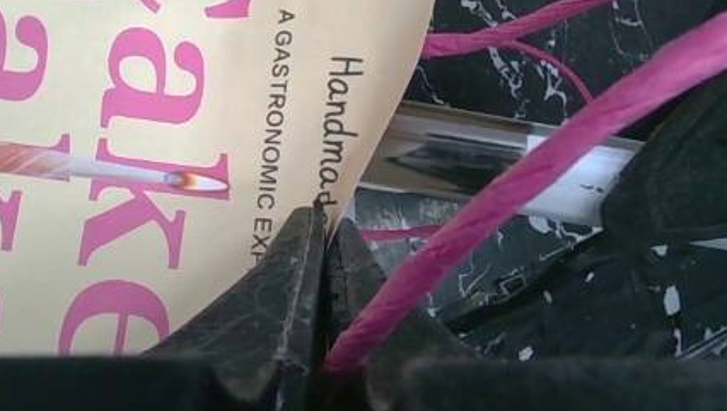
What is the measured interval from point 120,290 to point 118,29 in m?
0.06

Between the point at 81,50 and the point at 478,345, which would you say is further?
the point at 478,345

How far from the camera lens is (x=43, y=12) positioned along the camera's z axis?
0.15 metres

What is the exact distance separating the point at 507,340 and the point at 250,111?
23.6 centimetres

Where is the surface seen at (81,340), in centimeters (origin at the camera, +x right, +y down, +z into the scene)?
(-5.7, 2.7, 14.8)

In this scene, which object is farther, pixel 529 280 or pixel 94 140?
pixel 529 280

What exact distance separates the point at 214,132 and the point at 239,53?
1.8 centimetres

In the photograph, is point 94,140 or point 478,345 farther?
point 478,345

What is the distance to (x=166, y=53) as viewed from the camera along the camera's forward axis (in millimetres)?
157

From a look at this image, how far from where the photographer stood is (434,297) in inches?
13.29

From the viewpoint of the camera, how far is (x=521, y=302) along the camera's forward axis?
1.176ft

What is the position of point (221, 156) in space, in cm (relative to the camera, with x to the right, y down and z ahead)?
(-3.0, -1.1, 15.4)

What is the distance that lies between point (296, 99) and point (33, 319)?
69mm

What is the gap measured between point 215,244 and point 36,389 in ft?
0.39

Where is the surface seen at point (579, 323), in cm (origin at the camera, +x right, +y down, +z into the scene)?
(10.5, 5.7, 37.1)

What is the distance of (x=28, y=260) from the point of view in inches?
5.73

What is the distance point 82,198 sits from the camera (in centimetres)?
14.8

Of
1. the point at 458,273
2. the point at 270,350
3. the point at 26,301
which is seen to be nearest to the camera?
the point at 270,350

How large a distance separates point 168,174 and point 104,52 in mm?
31

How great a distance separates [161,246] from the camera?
150 mm

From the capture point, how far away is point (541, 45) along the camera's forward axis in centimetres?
35.5

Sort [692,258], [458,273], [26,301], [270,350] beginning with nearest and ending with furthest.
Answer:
[270,350] → [26,301] → [458,273] → [692,258]

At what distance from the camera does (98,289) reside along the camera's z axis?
14.8cm
